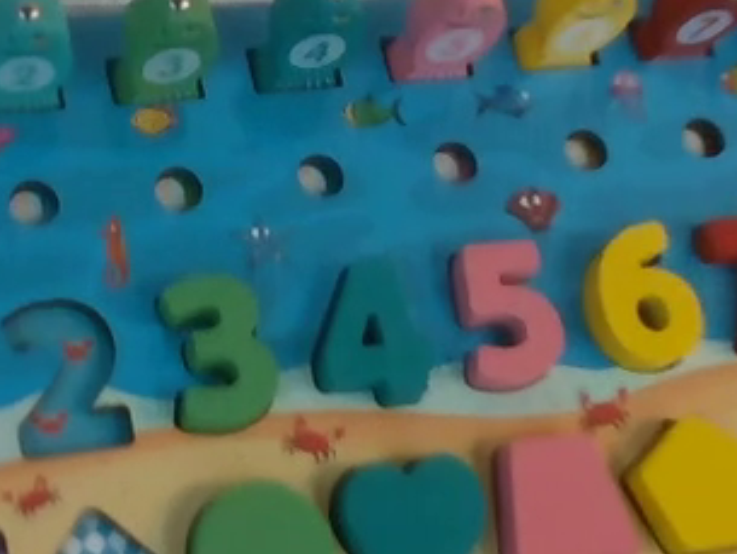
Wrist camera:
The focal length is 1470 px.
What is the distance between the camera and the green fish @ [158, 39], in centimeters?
36.8cm
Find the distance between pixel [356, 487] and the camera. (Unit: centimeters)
35.2cm
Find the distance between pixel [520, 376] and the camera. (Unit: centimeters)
37.9cm
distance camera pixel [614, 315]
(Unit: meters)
0.392m
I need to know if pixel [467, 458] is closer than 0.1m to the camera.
No
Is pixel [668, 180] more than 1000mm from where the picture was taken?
No
